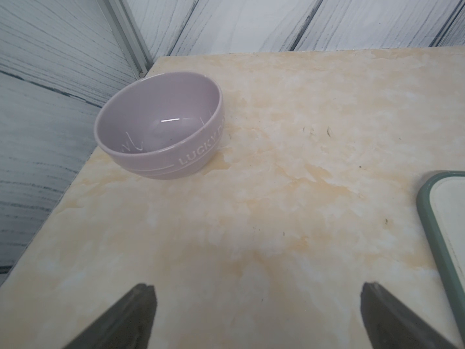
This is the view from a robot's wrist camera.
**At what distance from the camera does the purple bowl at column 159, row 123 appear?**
About 245 millimeters.

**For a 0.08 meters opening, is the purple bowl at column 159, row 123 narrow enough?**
No

